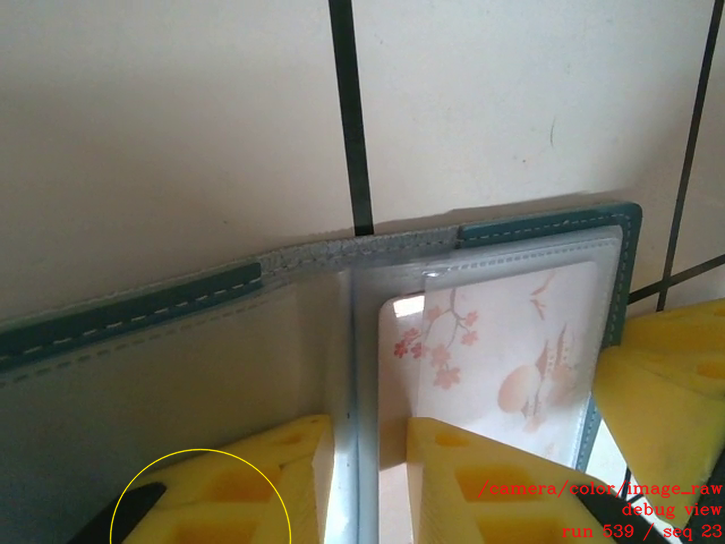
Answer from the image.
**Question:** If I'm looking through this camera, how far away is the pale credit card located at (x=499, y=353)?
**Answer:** approx. 0.105 m

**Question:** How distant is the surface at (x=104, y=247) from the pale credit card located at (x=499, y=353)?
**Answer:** approx. 0.084 m

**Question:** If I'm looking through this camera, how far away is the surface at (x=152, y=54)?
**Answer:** approx. 0.062 m

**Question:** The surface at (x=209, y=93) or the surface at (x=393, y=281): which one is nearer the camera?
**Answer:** the surface at (x=209, y=93)

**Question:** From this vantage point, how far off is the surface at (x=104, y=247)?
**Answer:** approx. 0.067 m

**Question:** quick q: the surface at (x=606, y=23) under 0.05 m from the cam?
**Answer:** no

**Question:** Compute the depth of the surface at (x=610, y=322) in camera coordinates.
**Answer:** approx. 0.123 m

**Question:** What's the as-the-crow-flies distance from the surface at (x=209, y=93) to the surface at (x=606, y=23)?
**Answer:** approx. 0.084 m

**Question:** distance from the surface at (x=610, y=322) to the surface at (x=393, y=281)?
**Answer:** approx. 0.073 m

